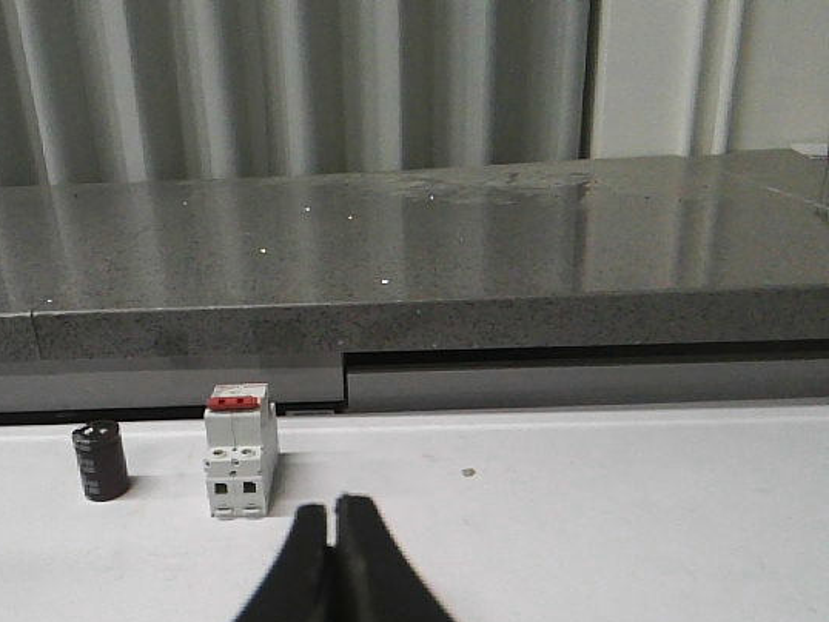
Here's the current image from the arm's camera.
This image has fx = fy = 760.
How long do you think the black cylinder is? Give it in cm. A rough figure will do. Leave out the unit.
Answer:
5
